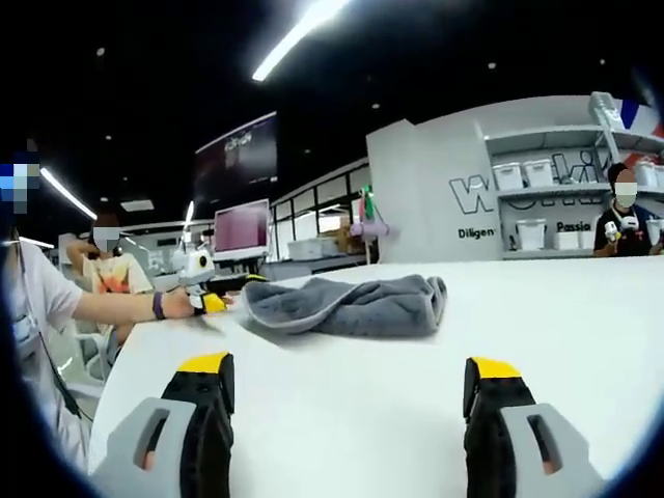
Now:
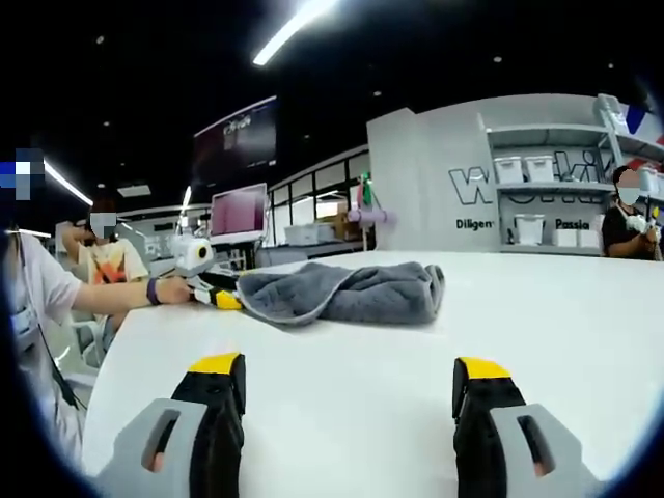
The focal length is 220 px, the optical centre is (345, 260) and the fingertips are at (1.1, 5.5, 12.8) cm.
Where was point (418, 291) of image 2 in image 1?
[420, 304]
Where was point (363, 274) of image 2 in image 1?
[365, 289]
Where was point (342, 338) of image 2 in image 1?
[347, 352]
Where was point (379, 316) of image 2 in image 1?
[382, 330]
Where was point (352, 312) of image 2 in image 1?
[355, 327]
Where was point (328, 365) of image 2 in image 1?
[333, 379]
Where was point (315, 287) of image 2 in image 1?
[319, 302]
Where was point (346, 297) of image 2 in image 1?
[348, 312]
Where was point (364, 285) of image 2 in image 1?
[367, 300]
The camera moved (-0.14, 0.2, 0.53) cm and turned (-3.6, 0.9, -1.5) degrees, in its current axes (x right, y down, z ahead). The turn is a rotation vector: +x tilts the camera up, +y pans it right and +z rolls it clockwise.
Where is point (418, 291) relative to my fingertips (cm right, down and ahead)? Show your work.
Same point in image 1: (420, 304)
Lens distortion: small
Without the rotation = (420, 304) rotated by (3.6, -0.9, 1.5) degrees = (414, 291)
Shift in x = 414 − 418 = -4 px, too small to triangulate
Depth by eye ≈ 22.7 cm
Right of the camera ≈ 7.9 cm
Down from the camera ≈ 3.4 cm
From the fingertips = (right, down, depth) − fingertips = (7.9, 3.4, 22.7) − (1.1, 5.5, 12.8) = (6.8, -2.1, 9.9) cm
Between the fingers? no
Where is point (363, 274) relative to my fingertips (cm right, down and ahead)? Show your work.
Same point in image 1: (365, 289)
Lens distortion: small
Without the rotation = (365, 289) rotated by (3.6, -0.9, 1.5) degrees = (361, 275)
Shift in x = 361 − 363 = -2 px, too small to triangulate
Depth by eye ≈ 30.5 cm
Right of the camera = (x − centre x) × depth / focal length = (363 − 345) × 30.5 / 220 = 2.5 cm
Down from the camera = (y − centre y) × depth / focal length = (274 − 260) × 30.5 / 220 = 1.9 cm
From the fingertips = (right, down, depth) − fingertips = (2.5, 1.9, 30.5) − (1.1, 5.5, 12.8) = (1.4, -3.6, 17.7) cm
Between the fingers? no
